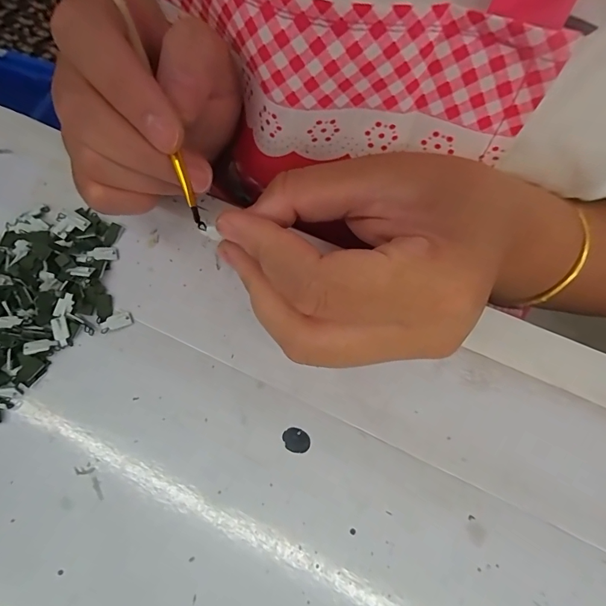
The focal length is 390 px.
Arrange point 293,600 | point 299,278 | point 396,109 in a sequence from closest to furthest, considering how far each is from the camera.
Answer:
point 299,278
point 293,600
point 396,109

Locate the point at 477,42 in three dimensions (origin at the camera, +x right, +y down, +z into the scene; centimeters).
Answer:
(5.8, -8.7, 14.2)

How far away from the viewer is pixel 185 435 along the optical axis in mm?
164

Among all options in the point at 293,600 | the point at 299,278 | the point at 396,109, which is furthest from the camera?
the point at 396,109

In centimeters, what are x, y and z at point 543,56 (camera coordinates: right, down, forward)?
(7.6, -7.8, 13.7)

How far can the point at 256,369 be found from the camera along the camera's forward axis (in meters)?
0.177

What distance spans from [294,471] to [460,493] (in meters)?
0.066

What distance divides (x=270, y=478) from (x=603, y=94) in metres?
0.188

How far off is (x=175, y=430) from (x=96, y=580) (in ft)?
0.204

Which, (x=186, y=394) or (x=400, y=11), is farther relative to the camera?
(x=186, y=394)

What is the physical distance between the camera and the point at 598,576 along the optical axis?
0.151 m

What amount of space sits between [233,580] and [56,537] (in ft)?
0.243

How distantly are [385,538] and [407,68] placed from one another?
17.5cm

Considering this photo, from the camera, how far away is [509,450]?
169 millimetres

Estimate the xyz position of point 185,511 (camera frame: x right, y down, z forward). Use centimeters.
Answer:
(-4.8, 8.5, 15.2)

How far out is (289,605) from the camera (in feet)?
0.463

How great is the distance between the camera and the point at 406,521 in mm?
154

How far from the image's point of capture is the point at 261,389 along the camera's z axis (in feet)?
0.570

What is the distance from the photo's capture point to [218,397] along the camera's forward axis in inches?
6.75

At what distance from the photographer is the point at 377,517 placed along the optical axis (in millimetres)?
154

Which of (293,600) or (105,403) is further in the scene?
(105,403)

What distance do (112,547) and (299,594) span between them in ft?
0.246

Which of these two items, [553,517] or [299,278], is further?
[553,517]
